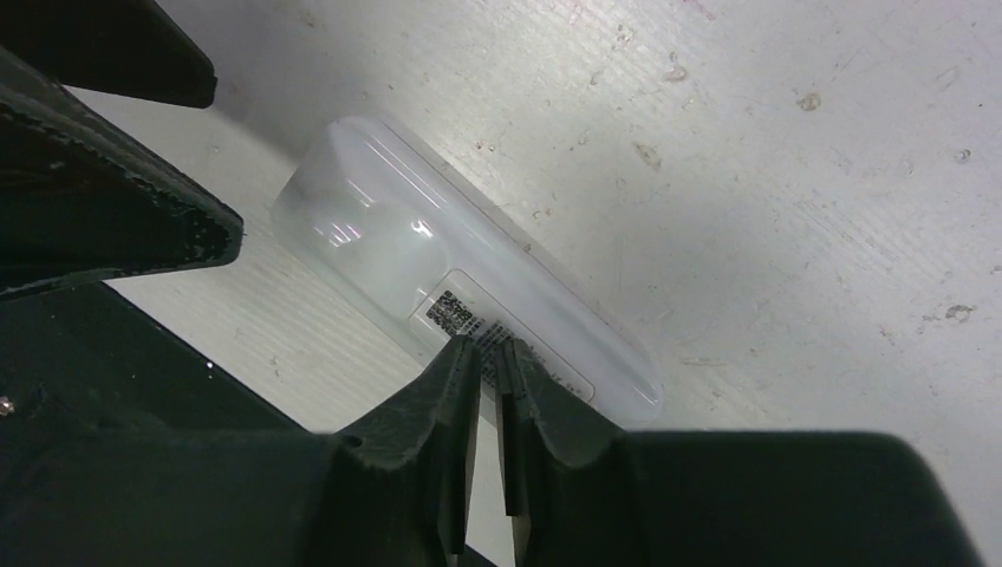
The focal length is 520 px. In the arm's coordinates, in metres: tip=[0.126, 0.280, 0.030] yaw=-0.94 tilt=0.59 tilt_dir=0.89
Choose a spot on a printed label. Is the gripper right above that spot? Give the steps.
Printed label: pixel (461, 310)
Going straight down, the gripper lands at: (487, 343)
Offset right in the image ≈ -0.008 m
Offset up in the image ≈ 0.010 m
Image right, in the arm's axes = (cos(yaw), sin(yaw)) = (cos(-0.94), sin(-0.94)) = (0.590, -0.808)
Image up, in the arm's axes = (-sin(yaw), cos(yaw)) = (0.808, 0.590)
Move = offset right * image right + offset up * image up = -0.008 * (0.590, -0.808) + 0.010 * (0.808, 0.590) = (0.003, 0.012) m
Target = tip + move = (0.126, 0.280) + (0.003, 0.012) = (0.129, 0.292) m
Length of the move = sqrt(0.003^2 + 0.012^2) = 0.012 m
Lined up (within 0.02 m)? 0.012 < 0.02, so yes
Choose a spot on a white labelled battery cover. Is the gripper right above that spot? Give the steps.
White labelled battery cover: pixel (377, 223)
Going straight down, the gripper lands at: (487, 343)
Offset right in the image ≈ -0.032 m
Offset up in the image ≈ 0.034 m
Image right, in the arm's axes = (cos(yaw), sin(yaw)) = (cos(-0.94), sin(-0.94)) = (0.590, -0.808)
Image up, in the arm's axes = (-sin(yaw), cos(yaw)) = (0.808, 0.590)
Move = offset right * image right + offset up * image up = -0.032 * (0.590, -0.808) + 0.034 * (0.808, 0.590) = (0.009, 0.046) m
Target = tip + move = (0.126, 0.280) + (0.009, 0.046) = (0.135, 0.326) m
Length of the move = sqrt(0.009^2 + 0.046^2) = 0.047 m
Lined up (within 0.02 m)? 0.047 >= 0.02, so no
